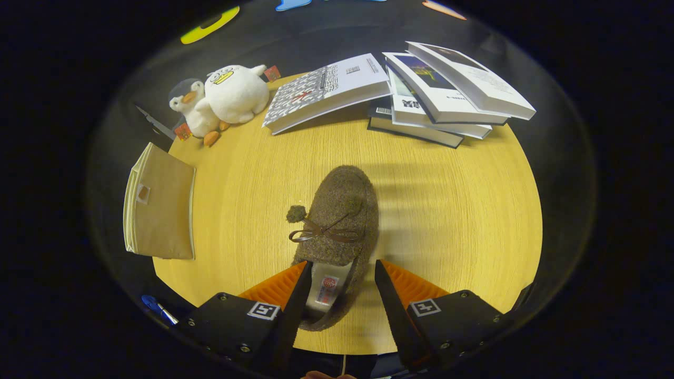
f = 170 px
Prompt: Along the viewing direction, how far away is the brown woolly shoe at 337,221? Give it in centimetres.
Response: 17.5 cm

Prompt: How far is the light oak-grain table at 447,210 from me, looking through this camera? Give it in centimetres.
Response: 22.0 cm

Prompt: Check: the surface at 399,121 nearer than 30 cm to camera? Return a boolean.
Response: True

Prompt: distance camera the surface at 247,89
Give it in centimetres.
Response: 27.0 cm

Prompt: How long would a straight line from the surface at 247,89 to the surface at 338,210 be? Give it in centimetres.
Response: 36.8 cm

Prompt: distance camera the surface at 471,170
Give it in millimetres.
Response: 228 mm

